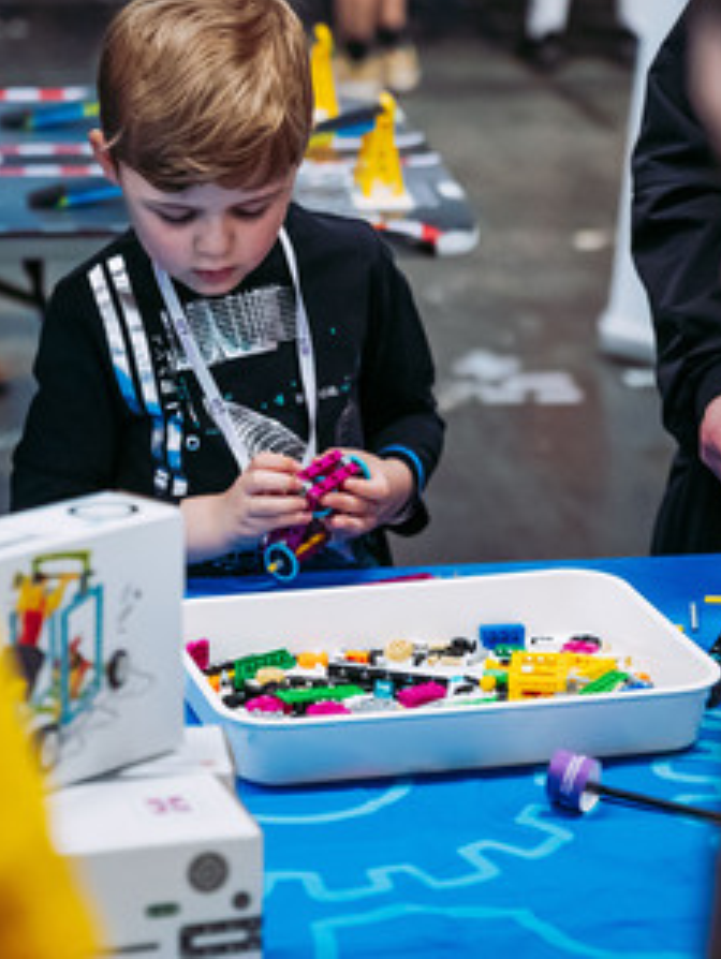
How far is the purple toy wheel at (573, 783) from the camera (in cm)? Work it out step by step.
Edge pixels: (574, 753), (575, 816)
Actual size: about 4.7 cm
Size in pixels = sqrt((575 - 574)^2 + (816 - 753)^2) = 63 px
Focal length: about 1940 px
Depth = focal length * actual size / size in pixels = 1940 * 4.7 / 63 = 144.7 cm
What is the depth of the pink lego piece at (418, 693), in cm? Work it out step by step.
Edge pixels: (397, 701), (446, 688)
Actual size: about 4.1 cm
Size in pixels = sqrt((446 - 397)^2 + (701 - 688)^2) = 51 px
Depth = focal length * actual size / size in pixels = 1940 * 4.1 / 51 = 156.0 cm
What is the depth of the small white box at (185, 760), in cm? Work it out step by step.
Edge pixels: (112, 777), (234, 788)
Actual size: about 7.9 cm
Size in pixels = sqrt((234 - 112)^2 + (788 - 777)^2) = 122 px
Depth = focal length * actual size / size in pixels = 1940 * 7.9 / 122 = 125.6 cm
